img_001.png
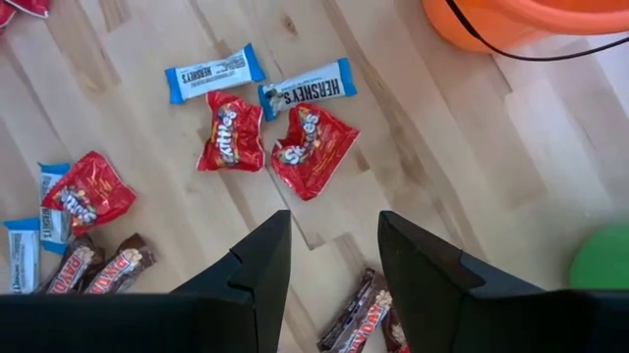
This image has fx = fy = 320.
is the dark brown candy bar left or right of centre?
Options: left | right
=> left
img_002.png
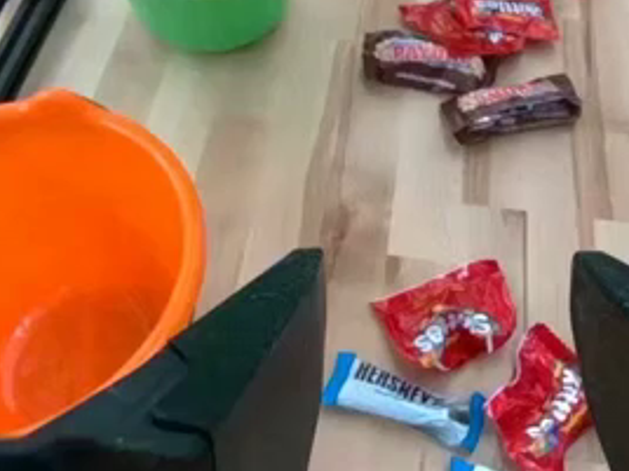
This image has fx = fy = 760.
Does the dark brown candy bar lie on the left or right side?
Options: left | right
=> right
